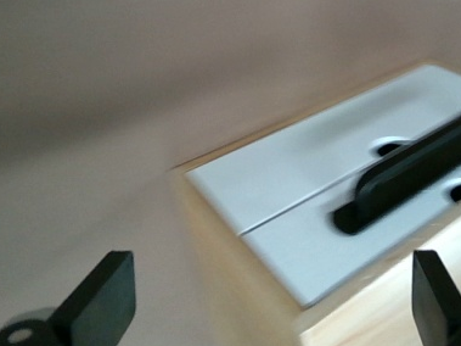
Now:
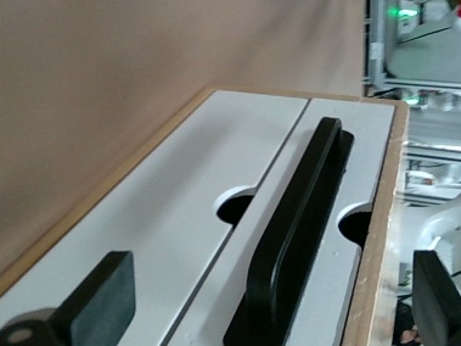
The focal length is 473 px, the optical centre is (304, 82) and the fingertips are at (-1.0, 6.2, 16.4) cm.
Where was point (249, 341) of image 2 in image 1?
[343, 220]
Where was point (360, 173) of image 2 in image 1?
out of view
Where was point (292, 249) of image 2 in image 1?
[394, 183]
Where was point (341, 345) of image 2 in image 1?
[391, 249]
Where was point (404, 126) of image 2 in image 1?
out of view
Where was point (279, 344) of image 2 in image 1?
[357, 229]
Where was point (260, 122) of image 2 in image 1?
[444, 98]
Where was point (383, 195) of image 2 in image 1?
out of view
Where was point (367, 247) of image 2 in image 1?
[454, 208]
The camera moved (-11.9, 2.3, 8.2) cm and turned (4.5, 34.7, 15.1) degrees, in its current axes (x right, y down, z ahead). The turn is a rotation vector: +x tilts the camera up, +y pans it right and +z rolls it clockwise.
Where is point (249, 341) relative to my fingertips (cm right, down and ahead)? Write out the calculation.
In image 1: (343, 220)
Lens distortion: small
Corrected for the turn = (343, 220) rotated by (-4.5, -34.7, -15.1) degrees = (81, 307)
Disparity in x = 81 - 249 = -168 px
Pixels from centre = 81 - 304 = -223 px
Depth = (focal length × move right - pixels from centre × move ahead) / disparity = (473 × (-11.9) - (-223) × 8.2) / (-168) = (-5628.7 - (-1828.6)) / (-168) = -3800.1 / (-168) = 22.6 cm
Right of the camera = (x - centre x) × depth / focal length = (249 - 304) × 22.6 / 473 = -2.6 cm
Down from the camera = (y - centre y) × depth / focal length = (341 - 82) × 22.6 / 473 = 12.4 cm
Offset = (right, down, depth) - fingertips = (-2.6, 12.4, 22.6) - (-1.0, 6.2, 16.4) = (-1.6, 6.2, 6.2) cm
Would the fingertips close on that exact spot? no
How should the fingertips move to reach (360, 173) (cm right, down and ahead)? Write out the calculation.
In image 1: out of view, so can't triangulate
Depth ≈ 34.0 cm
Right of the camera = (x - centre x) × depth / focal length = (360 - 304) × 34.0 / 473 = 4.0 cm
Down from the camera = (y - centre y) × depth / focal length = (173 - 82) × 34.0 / 473 = 6.5 cm
Offset = (right, down, depth) - fingertips = (4.0, 6.5, 34.0) - (-1.0, 6.2, 16.4) = (5.0, 0.3, 17.6) cm
Would the fingertips close on that exact spot? no
